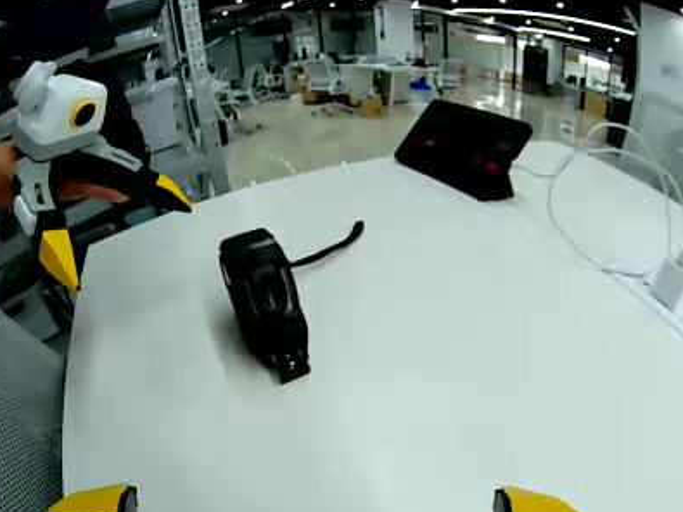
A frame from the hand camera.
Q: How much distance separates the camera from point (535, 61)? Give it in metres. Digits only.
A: 4.70
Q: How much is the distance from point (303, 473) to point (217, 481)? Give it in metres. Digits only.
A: 0.06
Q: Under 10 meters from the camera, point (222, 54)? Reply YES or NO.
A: YES
